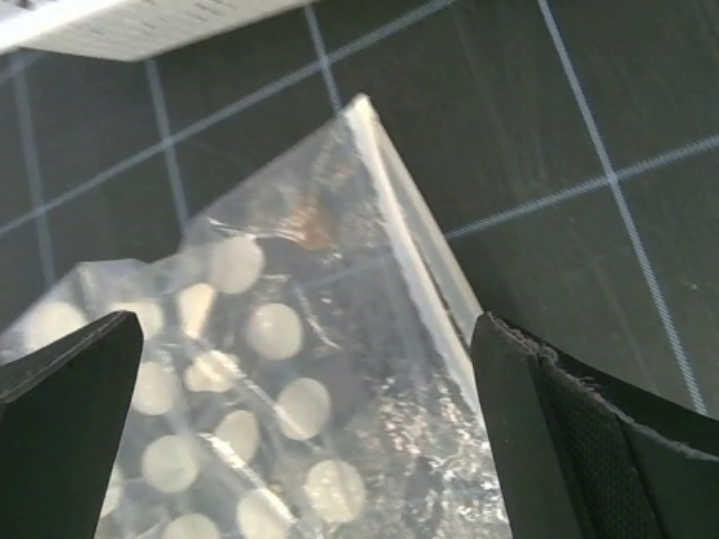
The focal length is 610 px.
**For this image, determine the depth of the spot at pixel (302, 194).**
12.1 in

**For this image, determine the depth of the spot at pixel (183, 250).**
13.0 in

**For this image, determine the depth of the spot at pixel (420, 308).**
11.0 in

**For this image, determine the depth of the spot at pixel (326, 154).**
11.9 in

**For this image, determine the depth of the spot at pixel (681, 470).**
2.8 in

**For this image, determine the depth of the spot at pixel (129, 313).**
5.6 in

